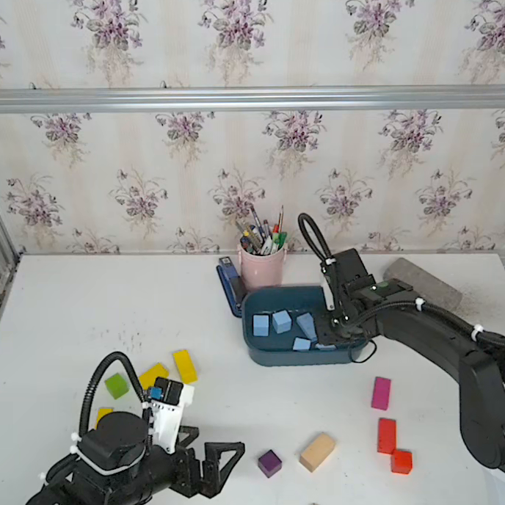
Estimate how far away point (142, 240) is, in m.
1.229
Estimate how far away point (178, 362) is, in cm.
103.5
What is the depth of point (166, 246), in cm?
125.0
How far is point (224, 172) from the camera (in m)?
1.112
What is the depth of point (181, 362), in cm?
102.8
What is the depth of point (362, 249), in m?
1.261
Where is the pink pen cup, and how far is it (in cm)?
(256, 271), 113.2 cm
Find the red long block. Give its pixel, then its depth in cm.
(386, 426), 95.3 cm
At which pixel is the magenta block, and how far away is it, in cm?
(381, 388), 99.4 cm
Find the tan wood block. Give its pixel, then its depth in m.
(324, 443), 0.919 m
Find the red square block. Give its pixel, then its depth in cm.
(401, 461), 90.2 cm
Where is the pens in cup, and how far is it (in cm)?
(260, 240), 112.5 cm
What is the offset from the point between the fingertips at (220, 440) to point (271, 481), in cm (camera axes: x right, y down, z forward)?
7.7, 9.8, 12.2
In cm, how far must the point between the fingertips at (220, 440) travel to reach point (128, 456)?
20.5
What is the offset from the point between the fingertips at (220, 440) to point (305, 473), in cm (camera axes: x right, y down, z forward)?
13.6, 8.9, 13.2
